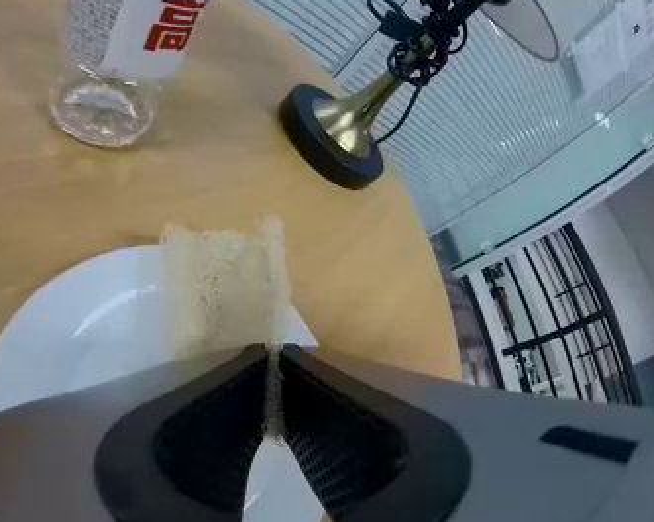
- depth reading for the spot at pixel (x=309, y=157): 262 mm.
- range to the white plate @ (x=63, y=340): 85 mm.
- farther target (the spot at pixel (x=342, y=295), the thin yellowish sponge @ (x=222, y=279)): The spot at pixel (x=342, y=295).
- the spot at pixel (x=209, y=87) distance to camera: 212 mm.
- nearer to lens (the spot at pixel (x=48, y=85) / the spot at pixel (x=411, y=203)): The spot at pixel (x=48, y=85).
